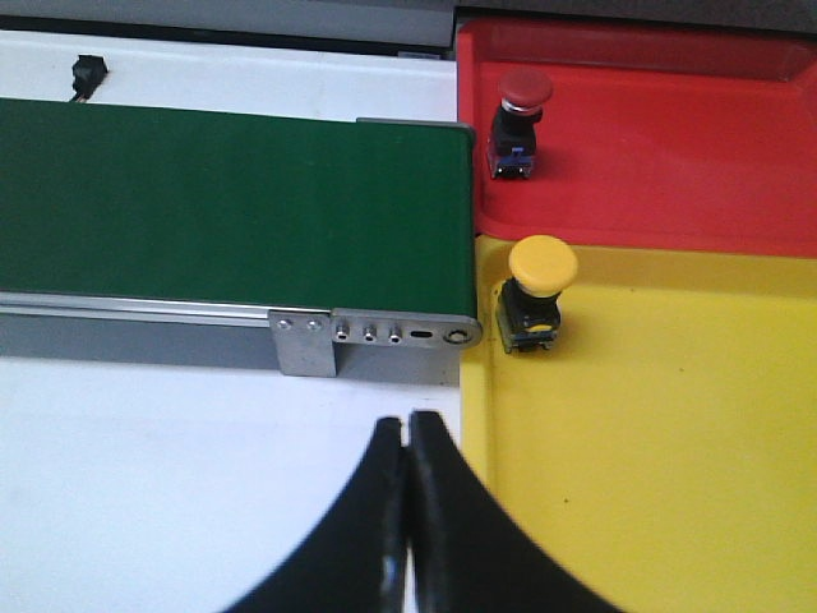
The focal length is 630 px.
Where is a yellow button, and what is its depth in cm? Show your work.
Position in the image: (543, 262)
Edge pixels: (516, 278), (572, 250)
Size in the image = √((572 − 516)² + (278 − 250)²) = 63 px
True size ≈ 3.6 cm
Distance = focal length × true size ÷ size in the image = 630 × 3.6 ÷ 63 = 36.0 cm
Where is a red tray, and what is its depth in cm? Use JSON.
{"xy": [677, 134], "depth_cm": 52.0}
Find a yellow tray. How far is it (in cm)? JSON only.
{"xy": [647, 446], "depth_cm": 36.1}
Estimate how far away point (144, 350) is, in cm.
38.9
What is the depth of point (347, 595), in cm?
6.3
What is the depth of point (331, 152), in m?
0.396
